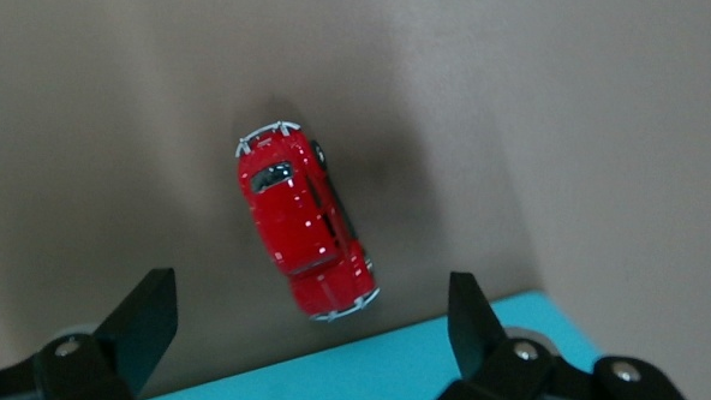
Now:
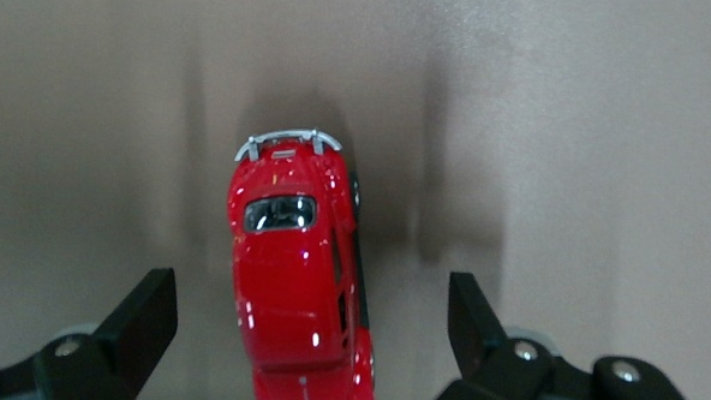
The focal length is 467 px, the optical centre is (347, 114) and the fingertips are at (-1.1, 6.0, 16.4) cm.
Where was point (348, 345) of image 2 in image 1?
[340, 245]
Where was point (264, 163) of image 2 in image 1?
[254, 152]
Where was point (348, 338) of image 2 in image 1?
[338, 240]
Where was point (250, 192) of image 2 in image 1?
[250, 172]
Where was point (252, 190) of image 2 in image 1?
[251, 170]
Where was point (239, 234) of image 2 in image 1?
[251, 199]
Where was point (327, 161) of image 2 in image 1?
[293, 138]
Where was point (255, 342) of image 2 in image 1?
[281, 262]
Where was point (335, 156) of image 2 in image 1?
[297, 133]
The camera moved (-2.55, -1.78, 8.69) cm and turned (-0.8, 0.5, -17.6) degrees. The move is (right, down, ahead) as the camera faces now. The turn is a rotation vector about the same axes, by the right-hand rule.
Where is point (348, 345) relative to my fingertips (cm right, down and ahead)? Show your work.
In image 1: (340, 245)
Lens distortion: small
Without the rotation = (340, 245) rotated by (0.8, -0.5, 17.6) degrees = (298, 229)
Disparity in y = 229 − 345 = -116 px
Pixels from centre = 229 − 114 = 115 px
Depth = (focal length × move down − pixels from centre × move ahead) ÷ disparity = (467 × (-1.78) − 115 × 8.69) ÷ (-116) = (-831.26 − 999.35) ÷ (-116) = -1830.61 ÷ (-116) = 15.8 cm
Right of the camera = (x − centre x) × depth ÷ focal length = (348 − 347) × 15.8 ÷ 467 = 0.0 cm
Down from the camera = (y − centre y) × depth ÷ focal length = (345 − 114) × 15.8 ÷ 467 = 7.8 cm
From the fingertips = (right, down, depth) − fingertips = (0.0, 7.8, 15.8) − (-1.1, 6.0, 16.4) = (1.1, 1.8, -0.6) cm
Is that point where the fingertips would close? no
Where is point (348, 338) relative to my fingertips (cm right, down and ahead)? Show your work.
In image 1: (338, 240)
Lens distortion: small
Without the rotation = (338, 240) rotated by (0.8, -0.5, 17.6) degrees = (297, 224)
Disparity in y = 224 − 338 = -114 px
Pixels from centre = 224 − 114 = 110 px
Depth = (focal length × move down − pixels from centre × move ahead) ÷ disparity = (467 × (-1.78) − 110 × 8.69) ÷ (-114) = (-831.26 − 955.9) ÷ (-114) = -1787.16 ÷ (-114) = 15.7 cm
Right of the camera = (x − centre x) × depth ÷ focal length = (348 − 347) × 15.7 ÷ 467 = 0.0 cm
Down from the camera = (y − centre y) × depth ÷ focal length = (338 − 114) × 15.7 ÷ 467 = 7.5 cm
From the fingertips = (right, down, depth) − fingertips = (0.0, 7.5, 15.7) − (-1.1, 6.0, 16.4) = (1.1, 1.5, -0.7) cm
Is that point where the fingertips would close? maybe
